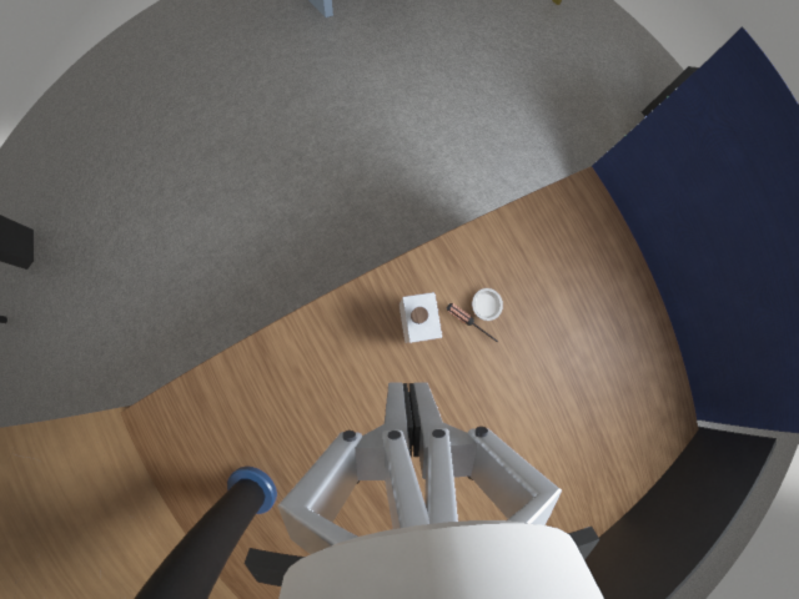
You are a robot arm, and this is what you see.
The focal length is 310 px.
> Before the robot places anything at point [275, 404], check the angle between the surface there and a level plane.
0 deg
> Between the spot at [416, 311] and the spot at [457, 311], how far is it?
0.110 meters
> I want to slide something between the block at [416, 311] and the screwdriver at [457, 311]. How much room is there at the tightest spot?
0.030 meters
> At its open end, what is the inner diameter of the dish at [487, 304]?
0.045 meters
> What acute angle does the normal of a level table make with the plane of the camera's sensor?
81 deg
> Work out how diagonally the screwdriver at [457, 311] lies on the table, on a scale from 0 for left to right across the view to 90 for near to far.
35 deg
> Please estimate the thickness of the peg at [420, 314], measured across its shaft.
0.022 meters
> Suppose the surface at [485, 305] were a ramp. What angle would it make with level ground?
1 deg
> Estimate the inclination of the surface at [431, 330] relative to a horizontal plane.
0 deg
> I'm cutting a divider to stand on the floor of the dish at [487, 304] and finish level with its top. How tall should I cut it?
0.010 meters
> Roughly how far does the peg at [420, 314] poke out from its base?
0.017 meters
